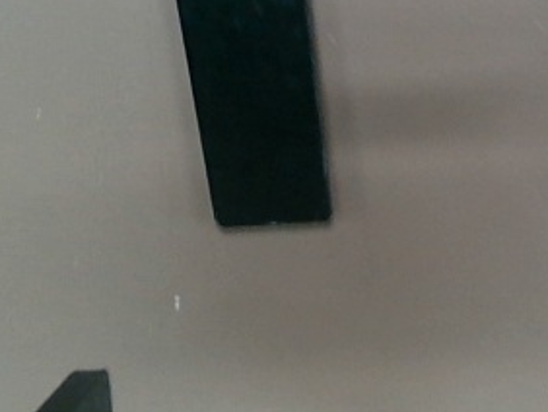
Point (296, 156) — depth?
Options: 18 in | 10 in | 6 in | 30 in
18 in
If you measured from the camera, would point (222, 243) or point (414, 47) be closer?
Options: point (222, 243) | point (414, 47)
point (414, 47)
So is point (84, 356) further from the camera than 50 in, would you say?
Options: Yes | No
No
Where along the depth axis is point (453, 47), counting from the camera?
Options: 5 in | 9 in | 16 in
16 in
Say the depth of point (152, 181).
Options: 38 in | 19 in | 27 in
19 in
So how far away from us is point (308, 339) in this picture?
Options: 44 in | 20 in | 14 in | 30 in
20 in
